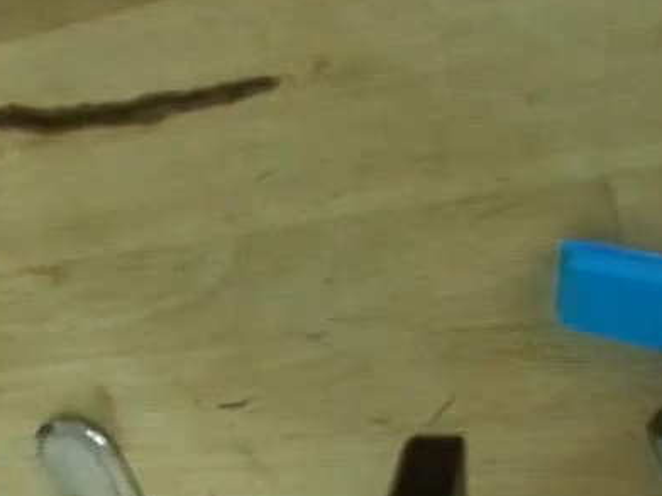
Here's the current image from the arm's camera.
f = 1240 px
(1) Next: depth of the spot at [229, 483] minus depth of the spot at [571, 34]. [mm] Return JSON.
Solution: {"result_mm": 84}
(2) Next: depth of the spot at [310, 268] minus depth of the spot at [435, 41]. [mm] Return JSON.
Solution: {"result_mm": 34}
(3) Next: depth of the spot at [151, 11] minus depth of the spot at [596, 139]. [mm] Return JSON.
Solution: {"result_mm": 37}
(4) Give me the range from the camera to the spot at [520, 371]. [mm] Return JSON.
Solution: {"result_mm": 238}
